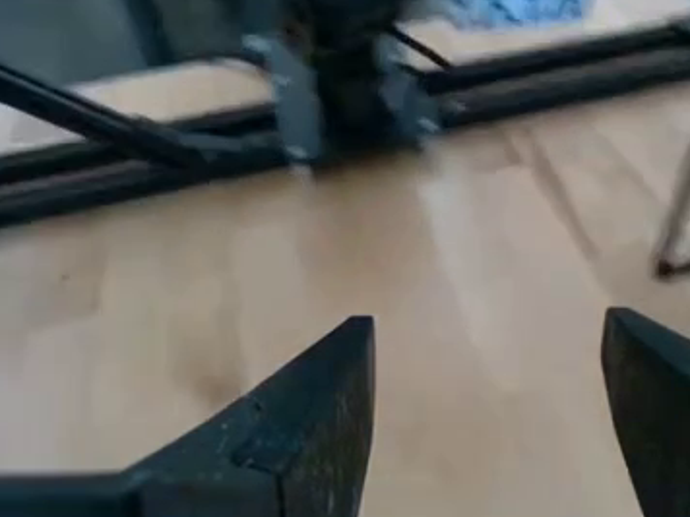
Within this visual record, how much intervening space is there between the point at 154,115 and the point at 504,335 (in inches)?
15.21

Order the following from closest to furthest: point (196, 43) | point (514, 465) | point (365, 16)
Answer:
point (514, 465), point (365, 16), point (196, 43)

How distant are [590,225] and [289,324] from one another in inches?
8.95

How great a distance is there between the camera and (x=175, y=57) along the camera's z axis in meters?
2.083

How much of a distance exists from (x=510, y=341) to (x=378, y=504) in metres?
0.128

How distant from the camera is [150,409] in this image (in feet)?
1.298

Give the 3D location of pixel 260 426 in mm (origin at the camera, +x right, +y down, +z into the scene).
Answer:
(-9, 18, 69)

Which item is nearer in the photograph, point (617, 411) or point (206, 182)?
point (617, 411)

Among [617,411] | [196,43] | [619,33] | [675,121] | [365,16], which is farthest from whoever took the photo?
[196,43]

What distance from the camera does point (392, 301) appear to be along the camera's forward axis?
42.4cm

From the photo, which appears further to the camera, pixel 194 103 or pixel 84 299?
pixel 194 103

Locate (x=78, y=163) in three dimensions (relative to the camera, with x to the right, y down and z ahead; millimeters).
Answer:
(-213, -77, 537)

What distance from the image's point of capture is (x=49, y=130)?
1.900 ft

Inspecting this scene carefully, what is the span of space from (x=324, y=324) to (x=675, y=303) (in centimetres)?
23.1

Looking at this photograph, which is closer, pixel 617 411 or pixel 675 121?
pixel 617 411

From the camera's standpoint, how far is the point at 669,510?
79 millimetres

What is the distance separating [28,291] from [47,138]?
160 mm

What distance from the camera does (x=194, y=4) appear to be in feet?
7.706

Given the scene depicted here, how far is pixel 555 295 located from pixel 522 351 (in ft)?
0.168

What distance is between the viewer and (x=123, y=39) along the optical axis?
2288mm

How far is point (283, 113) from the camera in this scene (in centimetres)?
52.3

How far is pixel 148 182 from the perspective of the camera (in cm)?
52.0

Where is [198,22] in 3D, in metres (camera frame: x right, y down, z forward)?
(-0.501, -0.826, 2.249)
